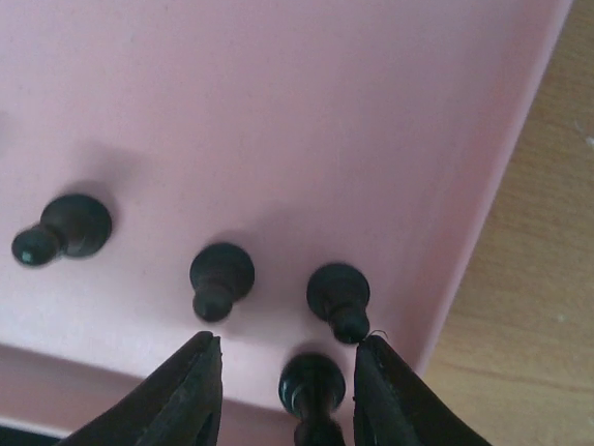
The spot at pixel <227, 356> appears at a camera distance of 108 millimeters.
The z-distance from the camera to the spot at pixel <202, 230> is 100 millimeters.
From the viewpoint of this photo, the spot at pixel <405, 275> is 105 millimeters away.
Comparing how far the spot at pixel <243, 53> and the spot at pixel <554, 377> are from the camera, the farther is the spot at pixel <554, 377>.
The spot at pixel <102, 103> is at a depth of 92 millimeters.
